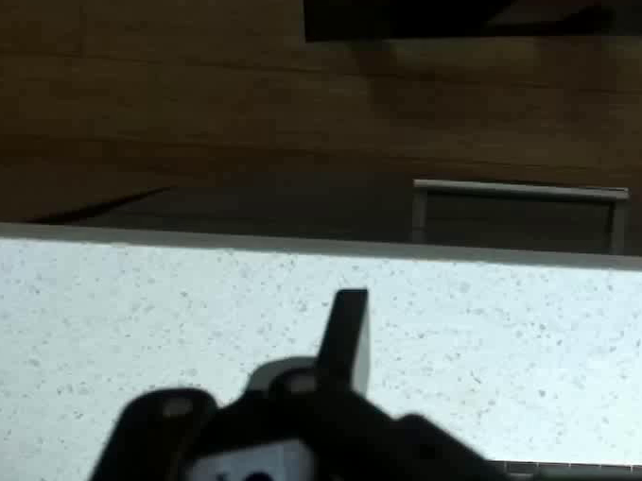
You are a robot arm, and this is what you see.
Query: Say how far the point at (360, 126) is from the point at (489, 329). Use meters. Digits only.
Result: 1.50
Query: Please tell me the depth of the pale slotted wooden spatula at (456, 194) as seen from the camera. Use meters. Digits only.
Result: No pale slotted wooden spatula visible
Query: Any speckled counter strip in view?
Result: Yes
